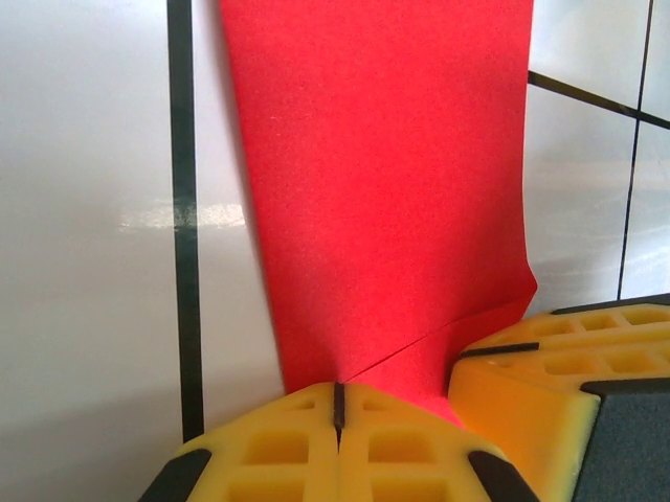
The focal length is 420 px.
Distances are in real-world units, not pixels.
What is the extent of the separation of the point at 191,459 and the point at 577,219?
0.158 metres

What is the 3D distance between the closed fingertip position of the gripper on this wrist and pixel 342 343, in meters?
0.014

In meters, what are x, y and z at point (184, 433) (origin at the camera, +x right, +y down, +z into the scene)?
(-0.027, 0.033, 0.076)

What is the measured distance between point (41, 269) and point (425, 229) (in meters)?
0.082

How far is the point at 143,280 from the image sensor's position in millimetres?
69

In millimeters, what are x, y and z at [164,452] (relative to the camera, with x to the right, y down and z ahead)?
(-30, 36, 74)

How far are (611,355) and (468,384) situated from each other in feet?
0.115

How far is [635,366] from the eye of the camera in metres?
0.096

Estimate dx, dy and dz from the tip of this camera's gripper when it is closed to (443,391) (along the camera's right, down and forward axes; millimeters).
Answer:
(31, 6, 27)

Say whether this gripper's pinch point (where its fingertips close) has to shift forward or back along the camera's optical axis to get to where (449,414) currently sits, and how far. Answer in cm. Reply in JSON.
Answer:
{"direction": "forward", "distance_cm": 3.0}

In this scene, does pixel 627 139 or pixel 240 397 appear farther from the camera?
pixel 627 139

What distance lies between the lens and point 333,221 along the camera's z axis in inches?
3.53

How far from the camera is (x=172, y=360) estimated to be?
0.240 feet

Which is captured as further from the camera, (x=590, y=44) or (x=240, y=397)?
(x=590, y=44)

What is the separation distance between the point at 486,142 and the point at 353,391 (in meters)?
0.079

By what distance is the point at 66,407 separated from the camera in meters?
0.064

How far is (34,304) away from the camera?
0.197 ft

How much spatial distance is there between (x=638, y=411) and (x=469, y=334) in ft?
0.156

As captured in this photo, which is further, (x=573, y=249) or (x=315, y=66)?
(x=573, y=249)

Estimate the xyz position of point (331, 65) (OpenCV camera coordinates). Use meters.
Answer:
(0.000, -0.039, 0.084)

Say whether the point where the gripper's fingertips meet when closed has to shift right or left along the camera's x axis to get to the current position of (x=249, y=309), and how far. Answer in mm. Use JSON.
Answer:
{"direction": "left", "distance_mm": 18}

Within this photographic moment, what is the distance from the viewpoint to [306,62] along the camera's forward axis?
8.1 cm

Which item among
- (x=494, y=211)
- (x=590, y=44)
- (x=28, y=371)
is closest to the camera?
(x=28, y=371)

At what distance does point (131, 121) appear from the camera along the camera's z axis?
65 mm

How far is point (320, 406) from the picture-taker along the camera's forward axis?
0.079m

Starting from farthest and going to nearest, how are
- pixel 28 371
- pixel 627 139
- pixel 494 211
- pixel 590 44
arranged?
pixel 627 139 > pixel 590 44 > pixel 494 211 > pixel 28 371
